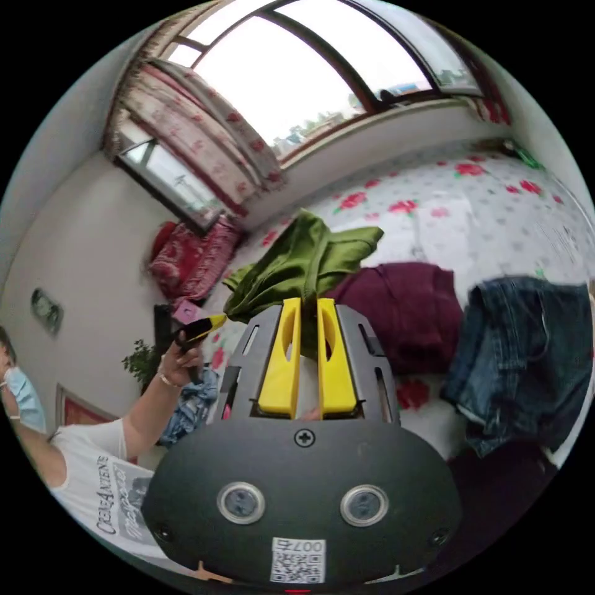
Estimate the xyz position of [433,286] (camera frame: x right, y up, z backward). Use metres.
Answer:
(0.292, 0.036, -0.302)

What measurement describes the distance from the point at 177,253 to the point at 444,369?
6.178 ft

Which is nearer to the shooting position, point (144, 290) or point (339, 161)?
point (339, 161)

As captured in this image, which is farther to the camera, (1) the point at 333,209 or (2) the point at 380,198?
(1) the point at 333,209

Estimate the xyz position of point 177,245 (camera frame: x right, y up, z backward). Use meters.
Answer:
(-1.113, 0.547, -1.375)

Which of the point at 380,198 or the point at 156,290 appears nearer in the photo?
the point at 380,198

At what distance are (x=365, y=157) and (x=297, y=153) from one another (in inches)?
22.64

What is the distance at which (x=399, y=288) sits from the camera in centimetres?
34.6

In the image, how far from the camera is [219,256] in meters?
1.629

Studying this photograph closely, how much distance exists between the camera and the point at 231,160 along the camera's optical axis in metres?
1.138

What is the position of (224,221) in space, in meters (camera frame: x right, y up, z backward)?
(-0.775, 0.898, -1.697)

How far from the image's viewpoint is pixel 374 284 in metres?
0.393

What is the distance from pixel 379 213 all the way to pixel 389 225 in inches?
5.35

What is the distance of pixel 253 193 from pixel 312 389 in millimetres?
1666

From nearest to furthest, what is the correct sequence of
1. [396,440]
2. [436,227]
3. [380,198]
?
[396,440] < [436,227] < [380,198]

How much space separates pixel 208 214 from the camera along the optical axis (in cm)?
159.1

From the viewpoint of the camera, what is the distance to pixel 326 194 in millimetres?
1235

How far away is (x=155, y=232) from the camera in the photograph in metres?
1.455

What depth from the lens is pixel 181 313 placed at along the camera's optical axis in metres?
1.366

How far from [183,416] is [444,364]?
1.057m

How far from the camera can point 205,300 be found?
155.4 centimetres

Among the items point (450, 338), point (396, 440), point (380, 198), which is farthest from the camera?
point (380, 198)

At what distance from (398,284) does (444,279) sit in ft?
0.381
